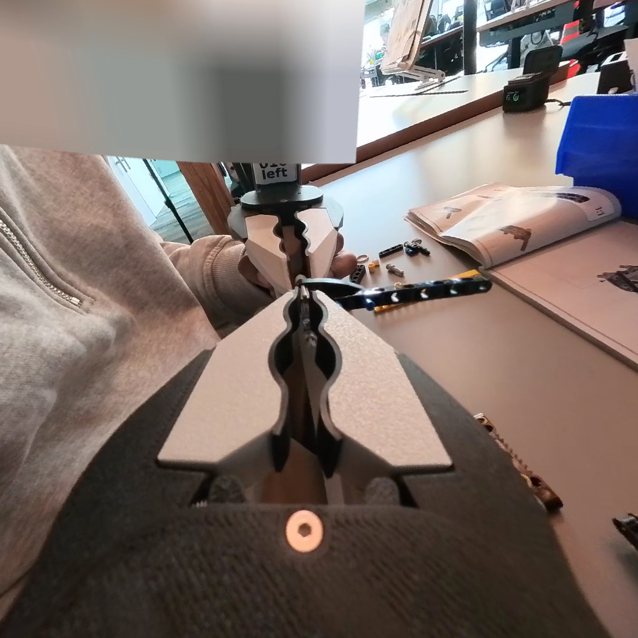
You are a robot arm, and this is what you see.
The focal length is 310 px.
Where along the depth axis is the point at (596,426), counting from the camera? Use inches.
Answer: about 6.9 in
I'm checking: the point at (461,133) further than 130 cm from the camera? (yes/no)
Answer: no
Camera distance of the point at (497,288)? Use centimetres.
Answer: about 28.3 cm
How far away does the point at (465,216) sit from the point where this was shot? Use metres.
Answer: about 0.388 m
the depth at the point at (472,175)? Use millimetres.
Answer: about 487 mm
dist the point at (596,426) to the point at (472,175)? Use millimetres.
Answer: about 429 mm
